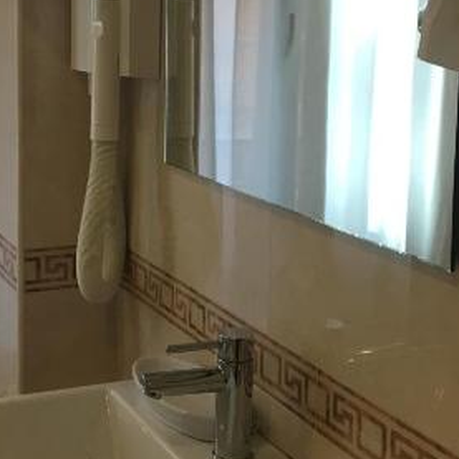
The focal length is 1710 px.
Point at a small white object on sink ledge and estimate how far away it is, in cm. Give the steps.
Position in the image: (179, 405)
Endpoints: (146, 355), (212, 441)
Apparent size = √((212 − 146)² + (441 − 355)²) = 108 px
Real size ≈ 10.0 cm
Depth = focal length × real size ÷ apparent size = 1710 × 10.0 ÷ 108 = 158.3 cm
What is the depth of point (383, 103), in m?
1.342
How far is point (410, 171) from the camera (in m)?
1.305
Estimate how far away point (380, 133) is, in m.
1.347
